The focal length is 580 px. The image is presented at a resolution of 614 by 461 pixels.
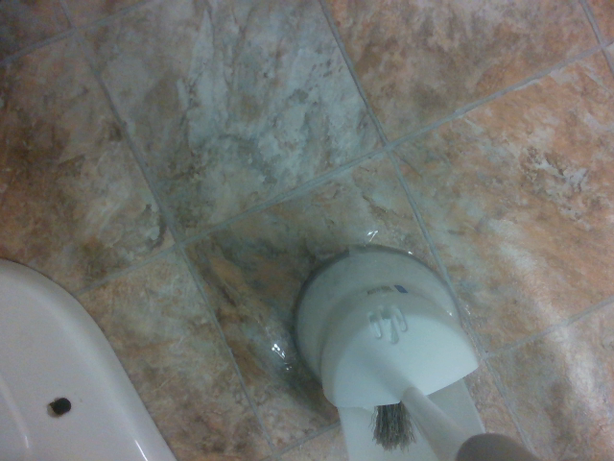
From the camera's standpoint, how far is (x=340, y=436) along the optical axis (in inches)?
19.76

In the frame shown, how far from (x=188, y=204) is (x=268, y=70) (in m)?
0.13

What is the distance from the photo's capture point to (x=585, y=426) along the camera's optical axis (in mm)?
493

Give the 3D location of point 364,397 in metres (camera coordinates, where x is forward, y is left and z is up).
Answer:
(0.326, -0.031, -0.097)

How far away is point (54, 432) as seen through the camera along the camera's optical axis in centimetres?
48.6

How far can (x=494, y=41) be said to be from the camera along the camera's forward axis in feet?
1.56

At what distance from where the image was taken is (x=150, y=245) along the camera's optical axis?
0.49m

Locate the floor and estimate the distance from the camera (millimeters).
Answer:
[241, 126], 486 millimeters

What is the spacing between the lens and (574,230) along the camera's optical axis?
486 millimetres

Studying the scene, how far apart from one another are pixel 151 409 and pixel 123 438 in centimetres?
3.1

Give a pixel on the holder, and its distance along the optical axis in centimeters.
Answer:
[384,331], 33.2 centimeters

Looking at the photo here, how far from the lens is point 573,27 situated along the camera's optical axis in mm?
476

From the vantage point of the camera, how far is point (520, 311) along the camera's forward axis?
0.49m

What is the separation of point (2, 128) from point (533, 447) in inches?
20.45

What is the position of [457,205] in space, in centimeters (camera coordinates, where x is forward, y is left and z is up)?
(48.7, -12.4, 1.6)

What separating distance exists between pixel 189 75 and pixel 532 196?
0.987ft
